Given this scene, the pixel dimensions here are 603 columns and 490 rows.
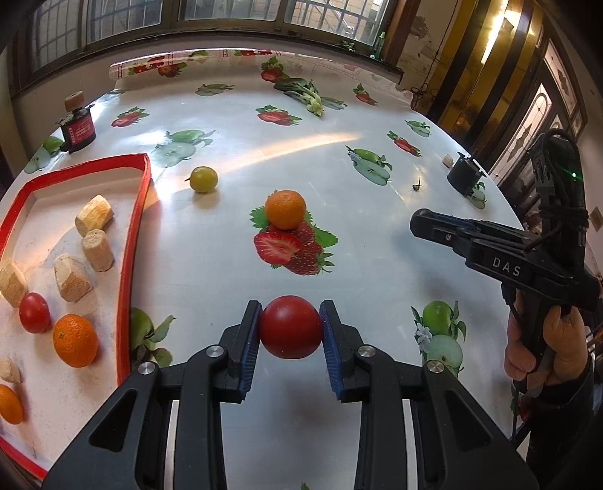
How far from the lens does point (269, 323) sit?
103mm

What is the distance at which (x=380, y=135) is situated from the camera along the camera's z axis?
399 mm

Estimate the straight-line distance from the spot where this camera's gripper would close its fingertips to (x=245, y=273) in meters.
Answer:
0.057

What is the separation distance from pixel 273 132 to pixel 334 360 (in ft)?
1.033

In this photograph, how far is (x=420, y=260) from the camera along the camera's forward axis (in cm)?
22.1

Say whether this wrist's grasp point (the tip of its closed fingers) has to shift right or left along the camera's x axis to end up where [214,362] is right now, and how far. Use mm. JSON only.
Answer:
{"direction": "left", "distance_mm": 26}

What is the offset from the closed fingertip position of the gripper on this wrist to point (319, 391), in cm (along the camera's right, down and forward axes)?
(2.0, 6.1, 0.2)

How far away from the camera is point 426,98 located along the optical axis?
43.36 inches

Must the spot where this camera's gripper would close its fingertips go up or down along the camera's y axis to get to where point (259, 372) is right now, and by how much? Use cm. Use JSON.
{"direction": "down", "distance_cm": 4.6}

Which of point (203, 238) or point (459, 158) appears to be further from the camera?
point (459, 158)

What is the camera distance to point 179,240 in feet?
0.585

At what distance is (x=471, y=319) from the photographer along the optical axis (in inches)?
7.47

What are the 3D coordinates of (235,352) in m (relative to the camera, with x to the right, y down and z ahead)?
(-0.020, 0.039, 0.079)

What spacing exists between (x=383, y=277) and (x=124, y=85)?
67.5cm

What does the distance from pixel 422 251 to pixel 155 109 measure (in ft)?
1.566

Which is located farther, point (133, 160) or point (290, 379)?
point (133, 160)

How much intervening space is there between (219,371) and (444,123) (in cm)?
162.4

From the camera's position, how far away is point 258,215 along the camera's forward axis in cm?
21.0

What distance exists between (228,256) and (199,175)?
85 millimetres

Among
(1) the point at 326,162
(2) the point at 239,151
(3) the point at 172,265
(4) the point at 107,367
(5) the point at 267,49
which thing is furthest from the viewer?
(5) the point at 267,49

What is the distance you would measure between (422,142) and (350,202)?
38.9 cm

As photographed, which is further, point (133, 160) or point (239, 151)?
point (239, 151)

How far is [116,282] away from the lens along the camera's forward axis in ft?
0.466

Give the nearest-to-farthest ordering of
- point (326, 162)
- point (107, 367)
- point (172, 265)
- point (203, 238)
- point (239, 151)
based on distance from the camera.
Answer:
1. point (107, 367)
2. point (172, 265)
3. point (203, 238)
4. point (239, 151)
5. point (326, 162)

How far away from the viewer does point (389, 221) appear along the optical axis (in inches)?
9.63

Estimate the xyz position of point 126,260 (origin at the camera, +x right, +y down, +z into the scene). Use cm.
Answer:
(-10.9, 0.9, 12.8)

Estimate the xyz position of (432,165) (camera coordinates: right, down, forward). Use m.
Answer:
(0.288, -0.165, 0.384)
